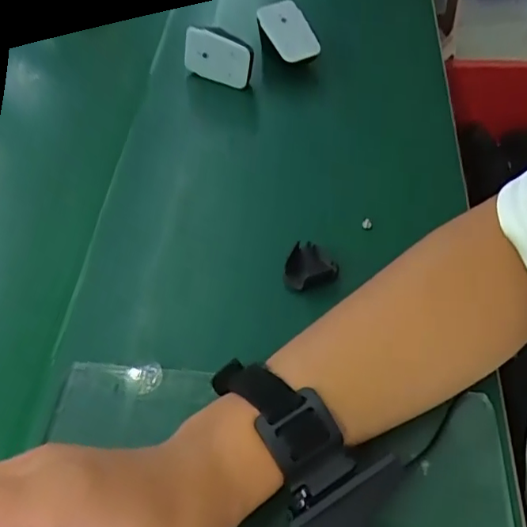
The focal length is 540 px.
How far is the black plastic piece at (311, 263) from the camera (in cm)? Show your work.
Endpoints: (284, 266), (338, 266)
Actual size ≈ 4.0 cm
Size in the image = 338 - 284 = 54 px
Distance from the camera = focal length × actual size / size in the image = 540 × 4.0 / 54 = 40.0 cm
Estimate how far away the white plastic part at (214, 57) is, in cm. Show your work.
Endpoints: (184, 57), (253, 57)
Actual size ≈ 6.7 cm
Size in the image = 253 - 184 = 69 px
Distance from the camera = focal length × actual size / size in the image = 540 × 6.7 / 69 = 52.4 cm
